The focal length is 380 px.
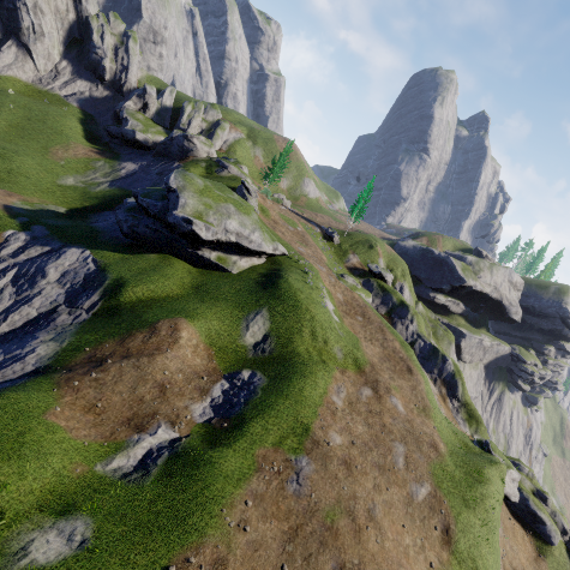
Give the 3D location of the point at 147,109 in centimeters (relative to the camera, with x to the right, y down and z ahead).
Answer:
(-2211, -2834, 6494)

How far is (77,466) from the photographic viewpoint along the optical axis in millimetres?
17800

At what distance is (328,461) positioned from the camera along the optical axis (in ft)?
69.8

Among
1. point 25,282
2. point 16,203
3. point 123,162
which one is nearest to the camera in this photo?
point 25,282

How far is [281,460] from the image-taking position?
2045 centimetres

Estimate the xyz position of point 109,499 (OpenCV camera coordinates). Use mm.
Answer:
(-7407, 9164, 16544)

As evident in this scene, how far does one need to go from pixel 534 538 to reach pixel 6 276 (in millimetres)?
51377

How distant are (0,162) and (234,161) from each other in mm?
27385

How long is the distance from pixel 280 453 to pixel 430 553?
31.4 ft

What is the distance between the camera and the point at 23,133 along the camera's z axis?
54150 millimetres

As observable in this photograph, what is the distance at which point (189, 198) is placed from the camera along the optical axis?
34683 mm

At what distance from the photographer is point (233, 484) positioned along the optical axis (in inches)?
712

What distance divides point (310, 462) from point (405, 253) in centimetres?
5552

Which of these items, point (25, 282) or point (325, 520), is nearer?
point (325, 520)

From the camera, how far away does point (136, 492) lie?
17081mm

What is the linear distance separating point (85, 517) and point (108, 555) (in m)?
2.00

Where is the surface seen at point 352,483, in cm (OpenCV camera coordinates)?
(376, 1094, 2063)

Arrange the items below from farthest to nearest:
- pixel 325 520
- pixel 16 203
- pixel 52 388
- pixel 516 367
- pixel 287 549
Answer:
pixel 516 367 > pixel 16 203 > pixel 52 388 > pixel 325 520 > pixel 287 549

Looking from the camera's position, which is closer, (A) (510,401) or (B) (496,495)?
(B) (496,495)

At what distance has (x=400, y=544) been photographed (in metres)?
18.8

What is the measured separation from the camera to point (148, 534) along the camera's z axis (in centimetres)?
1536

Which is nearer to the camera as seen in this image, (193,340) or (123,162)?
(193,340)

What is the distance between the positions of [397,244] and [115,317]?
181ft
